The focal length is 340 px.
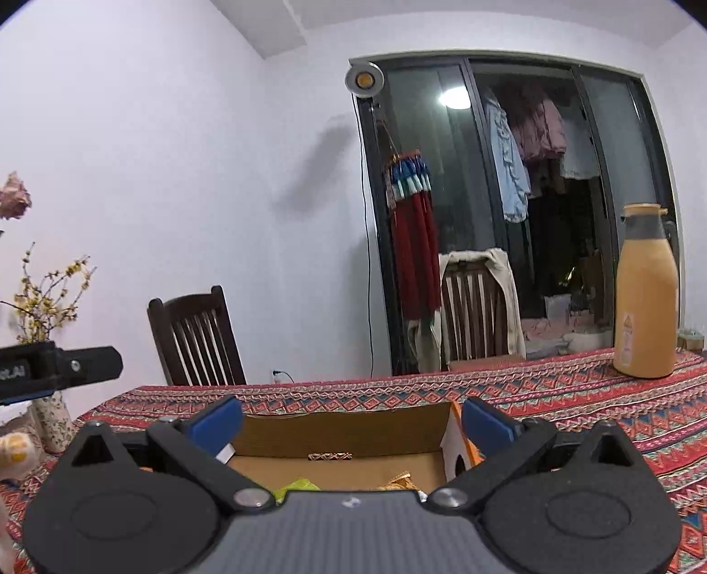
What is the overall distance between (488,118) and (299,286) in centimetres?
190.7

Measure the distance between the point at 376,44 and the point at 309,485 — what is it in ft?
8.03

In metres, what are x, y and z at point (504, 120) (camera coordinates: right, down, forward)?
(1.205, -1.372, 2.290)

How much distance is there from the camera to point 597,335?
259.1 centimetres

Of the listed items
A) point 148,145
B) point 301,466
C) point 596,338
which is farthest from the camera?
point 596,338

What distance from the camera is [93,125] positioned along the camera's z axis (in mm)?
667

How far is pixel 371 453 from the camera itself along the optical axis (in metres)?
0.39

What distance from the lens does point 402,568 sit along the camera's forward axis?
3.6 cm

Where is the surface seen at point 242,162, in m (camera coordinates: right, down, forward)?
(-0.577, -0.666, 1.625)

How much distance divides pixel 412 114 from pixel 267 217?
1154 millimetres

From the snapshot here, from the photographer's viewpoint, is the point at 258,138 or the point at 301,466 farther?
the point at 258,138

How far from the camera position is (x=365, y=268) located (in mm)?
1963

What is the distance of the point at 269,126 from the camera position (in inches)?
77.83

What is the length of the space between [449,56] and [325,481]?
2.44 metres

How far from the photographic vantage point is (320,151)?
1949 mm

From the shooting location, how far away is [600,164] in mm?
1796

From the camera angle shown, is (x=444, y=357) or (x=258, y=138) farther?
(x=258, y=138)
